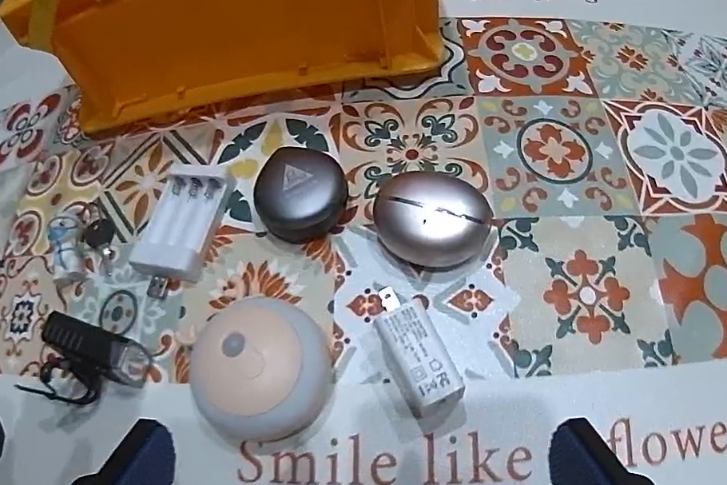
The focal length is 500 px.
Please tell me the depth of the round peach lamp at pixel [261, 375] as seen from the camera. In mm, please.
219 mm

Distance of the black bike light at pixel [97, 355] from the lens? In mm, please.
239 mm

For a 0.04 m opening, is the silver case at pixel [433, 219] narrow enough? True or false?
false

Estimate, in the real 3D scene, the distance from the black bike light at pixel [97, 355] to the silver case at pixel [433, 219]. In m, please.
0.192 m

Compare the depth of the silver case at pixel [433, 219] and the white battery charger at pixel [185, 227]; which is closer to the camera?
the silver case

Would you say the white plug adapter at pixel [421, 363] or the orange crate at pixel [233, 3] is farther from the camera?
the orange crate

